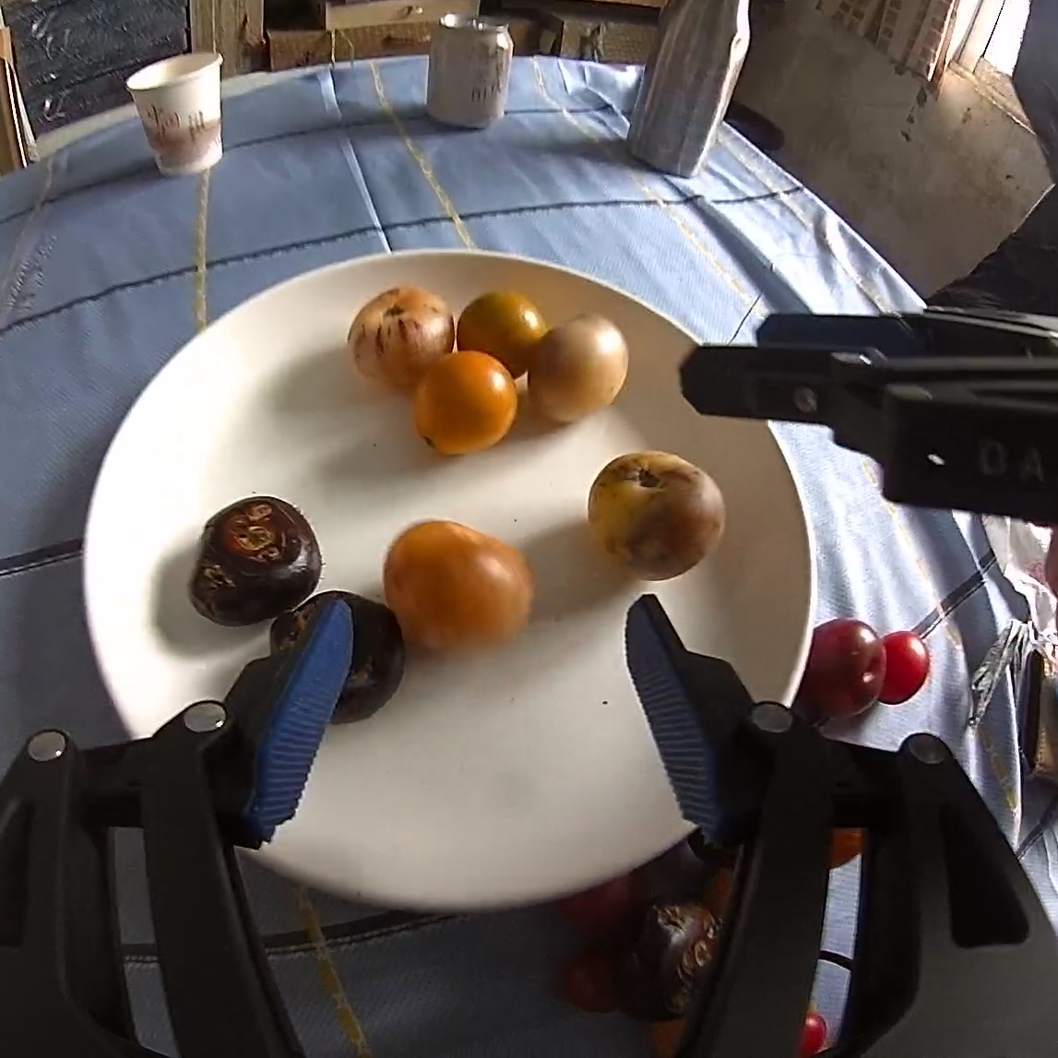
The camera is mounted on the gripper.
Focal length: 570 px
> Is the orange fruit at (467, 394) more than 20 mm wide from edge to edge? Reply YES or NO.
YES
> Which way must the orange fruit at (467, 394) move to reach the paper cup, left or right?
left
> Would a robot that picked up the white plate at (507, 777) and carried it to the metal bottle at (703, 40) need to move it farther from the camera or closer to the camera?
farther
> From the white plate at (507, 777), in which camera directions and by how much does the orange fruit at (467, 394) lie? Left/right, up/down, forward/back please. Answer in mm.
left: 13 mm, up: 119 mm, forward: 45 mm
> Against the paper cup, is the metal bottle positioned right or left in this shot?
right
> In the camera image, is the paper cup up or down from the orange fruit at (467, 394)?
up
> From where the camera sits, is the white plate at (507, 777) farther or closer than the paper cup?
closer
